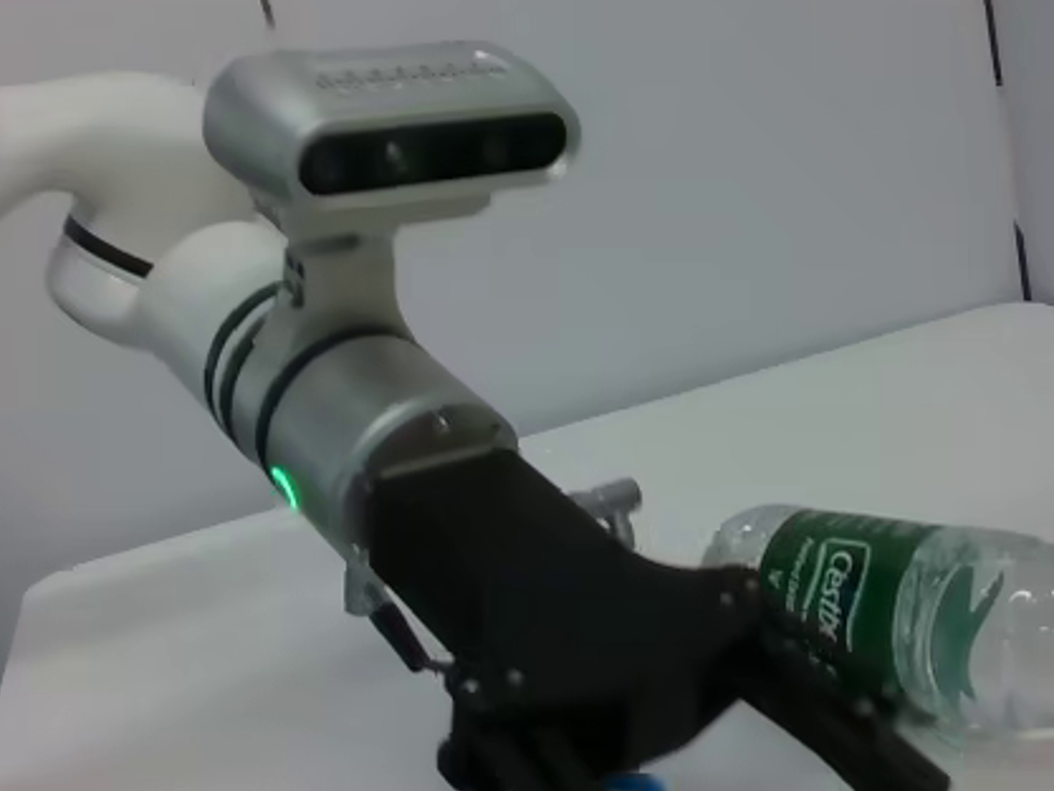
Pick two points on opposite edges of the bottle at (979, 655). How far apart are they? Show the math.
Real size ~ 6.1 cm
Edges: (971, 727), (994, 531)
Size in pixels = sqrt((994 - 971)**2 + (727 - 531)**2) = 197 px
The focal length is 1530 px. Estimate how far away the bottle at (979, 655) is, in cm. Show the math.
Distance from the camera = focal length * real size / size in pixels = 1530 * 6.1 / 197 = 47.4 cm
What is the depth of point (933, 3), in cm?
89.7
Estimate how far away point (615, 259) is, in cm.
89.6
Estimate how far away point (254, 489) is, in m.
0.876
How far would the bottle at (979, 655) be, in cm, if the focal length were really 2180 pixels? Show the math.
Distance from the camera = focal length * real size / size in pixels = 2180 * 6.1 / 197 = 67.5 cm
